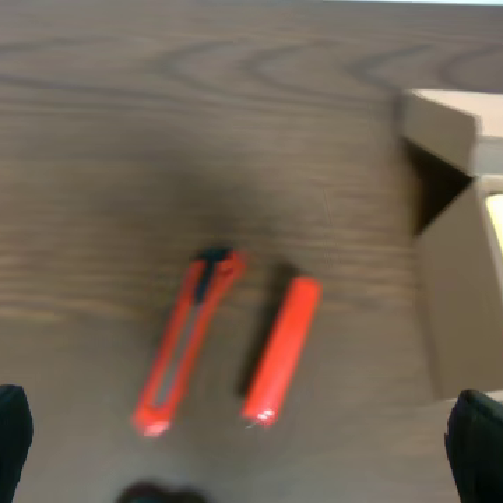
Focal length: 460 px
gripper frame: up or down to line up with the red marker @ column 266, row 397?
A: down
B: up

A

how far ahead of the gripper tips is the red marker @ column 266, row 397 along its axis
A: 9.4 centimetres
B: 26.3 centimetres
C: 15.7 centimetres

C

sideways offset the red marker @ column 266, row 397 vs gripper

Right by 2.0 centimetres.

